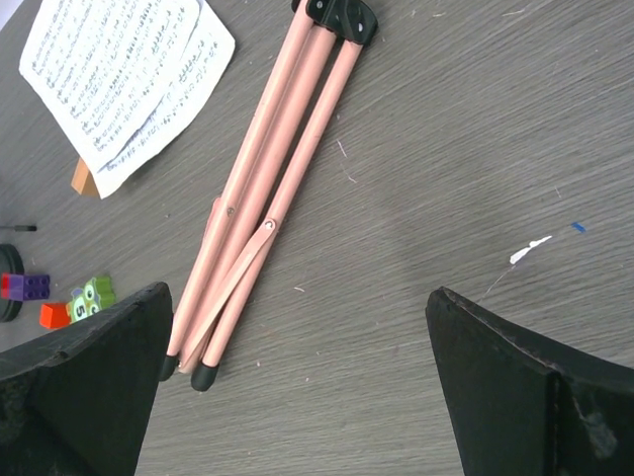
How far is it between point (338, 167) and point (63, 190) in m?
0.40

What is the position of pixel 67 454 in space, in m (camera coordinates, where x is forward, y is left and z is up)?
(0.083, 0.049, -0.042)

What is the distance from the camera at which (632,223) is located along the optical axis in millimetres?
236

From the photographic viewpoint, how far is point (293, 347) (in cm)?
34.9

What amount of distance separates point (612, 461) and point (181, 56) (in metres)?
0.46

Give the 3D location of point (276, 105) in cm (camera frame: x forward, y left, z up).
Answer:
(30.8, 2.9, 9.3)

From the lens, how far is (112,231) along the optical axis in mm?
483

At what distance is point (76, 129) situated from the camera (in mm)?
495

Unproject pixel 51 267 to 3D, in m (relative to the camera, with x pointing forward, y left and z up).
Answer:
(0.550, 0.342, -0.038)

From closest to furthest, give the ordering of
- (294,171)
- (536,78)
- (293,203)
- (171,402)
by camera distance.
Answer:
(536,78), (294,171), (293,203), (171,402)

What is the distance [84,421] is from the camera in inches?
3.53

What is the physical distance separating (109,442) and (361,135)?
268mm

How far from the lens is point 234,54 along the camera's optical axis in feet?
1.29

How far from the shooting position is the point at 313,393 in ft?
1.11

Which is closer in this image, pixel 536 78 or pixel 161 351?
pixel 161 351

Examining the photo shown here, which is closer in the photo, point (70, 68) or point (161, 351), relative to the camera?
point (161, 351)

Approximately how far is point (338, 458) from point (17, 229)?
1.686 feet

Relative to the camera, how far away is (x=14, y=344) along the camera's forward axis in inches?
23.42

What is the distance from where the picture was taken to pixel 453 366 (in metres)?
0.12

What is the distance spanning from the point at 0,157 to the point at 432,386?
2.261 feet

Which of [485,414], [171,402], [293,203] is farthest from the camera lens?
[171,402]

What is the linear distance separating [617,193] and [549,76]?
7.8 cm
